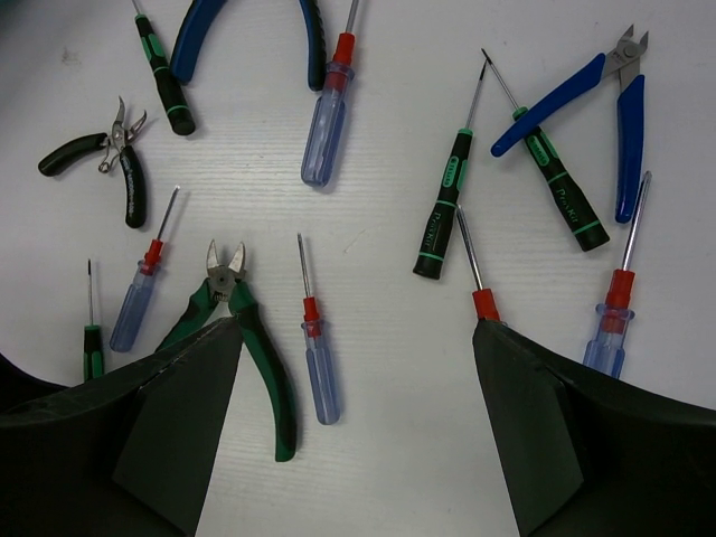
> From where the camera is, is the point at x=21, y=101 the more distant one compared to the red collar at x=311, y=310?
yes
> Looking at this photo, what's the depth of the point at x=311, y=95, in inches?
12
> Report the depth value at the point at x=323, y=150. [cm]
29
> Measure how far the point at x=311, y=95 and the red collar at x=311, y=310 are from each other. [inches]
6
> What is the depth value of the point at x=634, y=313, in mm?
262
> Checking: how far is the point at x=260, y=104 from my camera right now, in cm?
31
